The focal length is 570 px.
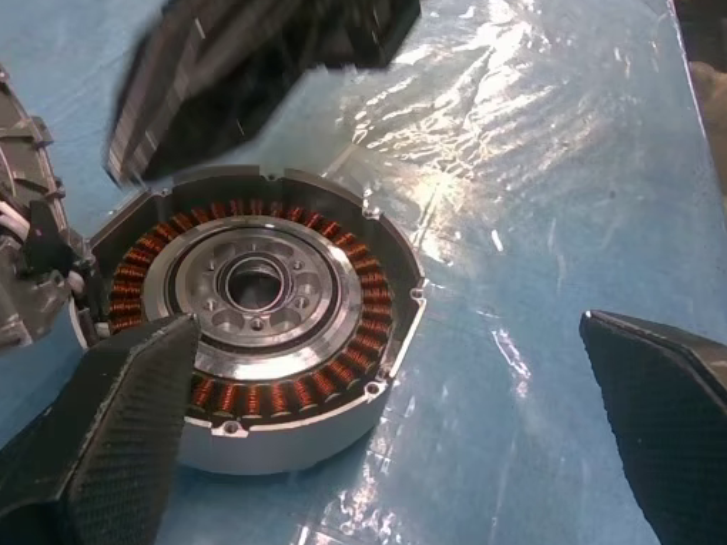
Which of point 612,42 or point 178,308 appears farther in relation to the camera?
point 612,42

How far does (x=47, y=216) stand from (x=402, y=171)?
14.1 cm

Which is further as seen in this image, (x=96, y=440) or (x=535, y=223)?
(x=535, y=223)

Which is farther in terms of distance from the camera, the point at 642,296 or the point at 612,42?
the point at 612,42

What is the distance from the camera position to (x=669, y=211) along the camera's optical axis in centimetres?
23.5

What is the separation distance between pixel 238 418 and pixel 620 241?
16.3 centimetres

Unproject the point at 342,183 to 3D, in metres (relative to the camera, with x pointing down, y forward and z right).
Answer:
(-0.034, 0.219, -0.009)

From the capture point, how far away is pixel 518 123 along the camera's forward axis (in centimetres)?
26.9

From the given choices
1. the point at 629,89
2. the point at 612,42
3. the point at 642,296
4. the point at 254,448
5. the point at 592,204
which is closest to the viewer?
the point at 254,448

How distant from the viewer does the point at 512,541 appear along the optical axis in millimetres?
131

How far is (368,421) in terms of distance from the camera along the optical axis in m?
0.136

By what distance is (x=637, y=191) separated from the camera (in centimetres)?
24.2

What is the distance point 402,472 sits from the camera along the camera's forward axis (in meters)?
0.138

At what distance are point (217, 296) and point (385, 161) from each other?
0.387ft

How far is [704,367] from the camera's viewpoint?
7.3 centimetres

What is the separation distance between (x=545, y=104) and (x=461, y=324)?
16.2 cm

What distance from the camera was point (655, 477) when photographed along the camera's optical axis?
8.1cm

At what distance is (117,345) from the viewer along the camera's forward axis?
7.8 centimetres

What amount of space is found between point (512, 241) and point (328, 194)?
3.00 inches

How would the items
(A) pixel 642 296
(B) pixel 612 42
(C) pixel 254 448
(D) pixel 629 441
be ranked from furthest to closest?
(B) pixel 612 42
(A) pixel 642 296
(C) pixel 254 448
(D) pixel 629 441

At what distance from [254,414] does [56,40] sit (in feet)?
0.811

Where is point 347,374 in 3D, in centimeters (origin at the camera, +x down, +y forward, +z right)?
(2.4, 13.1, -0.4)

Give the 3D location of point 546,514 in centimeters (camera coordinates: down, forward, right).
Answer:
(5.9, 13.7, 4.4)
